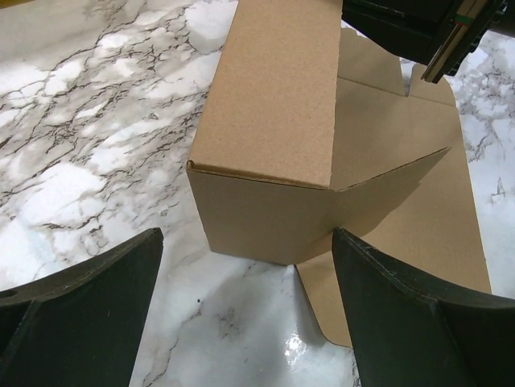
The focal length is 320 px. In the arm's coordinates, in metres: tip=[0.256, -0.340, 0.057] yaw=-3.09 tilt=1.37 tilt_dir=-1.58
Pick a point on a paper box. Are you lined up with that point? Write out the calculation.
Paper box: pixel (314, 144)
Spot straight below the gripper: (246, 237)
Error right in the image ≈ 0.012 m
Error up in the image ≈ 0.013 m
Image right, in the arm's axes = (cos(yaw), sin(yaw)) = (cos(-3.09), sin(-3.09)) = (-0.999, -0.052)
Image up, in the arm's axes = (-sin(yaw), cos(yaw)) = (0.052, -0.999)
Move = error right · image right + error up · image up = 0.012 · (-0.999, -0.052) + 0.013 · (0.052, -0.999) = (-0.011, -0.014) m
New position = tip + move = (0.256, -0.340) + (-0.011, -0.014) = (0.245, -0.354) m
Length of the move = √((-0.011)² + (-0.014)²) = 0.018 m
Lined up (within 0.02 m)? 0.018 < 0.02, so yes
